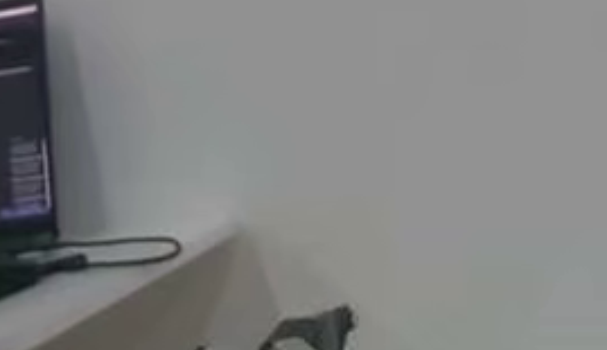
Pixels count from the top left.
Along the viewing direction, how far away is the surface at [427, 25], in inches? 28.5 in
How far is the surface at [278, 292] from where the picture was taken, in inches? 32.2 in
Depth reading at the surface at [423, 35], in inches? 28.6 in
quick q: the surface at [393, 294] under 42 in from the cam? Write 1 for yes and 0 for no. 1
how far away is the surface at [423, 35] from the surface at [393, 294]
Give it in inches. 10.5 in
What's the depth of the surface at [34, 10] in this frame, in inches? 33.5 in
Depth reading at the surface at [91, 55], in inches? 34.3 in
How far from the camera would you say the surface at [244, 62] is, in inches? 31.6 in
